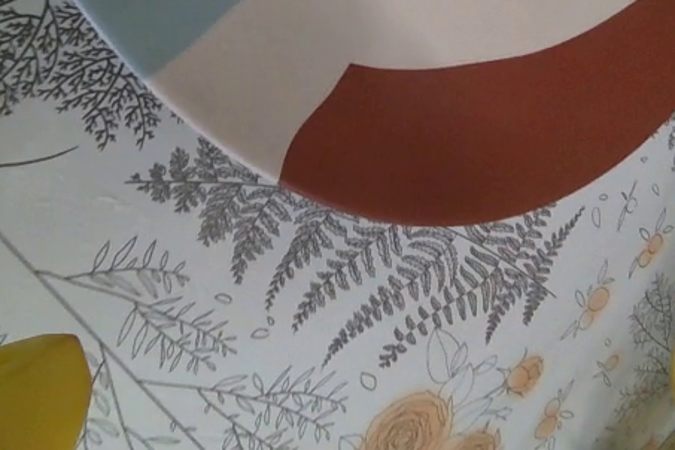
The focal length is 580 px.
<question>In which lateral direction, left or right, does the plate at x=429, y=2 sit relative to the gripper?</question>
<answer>right</answer>
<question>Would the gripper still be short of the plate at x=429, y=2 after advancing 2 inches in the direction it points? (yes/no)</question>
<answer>yes</answer>
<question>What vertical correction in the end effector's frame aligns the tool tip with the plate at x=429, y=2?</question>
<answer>1.6 inches up</answer>
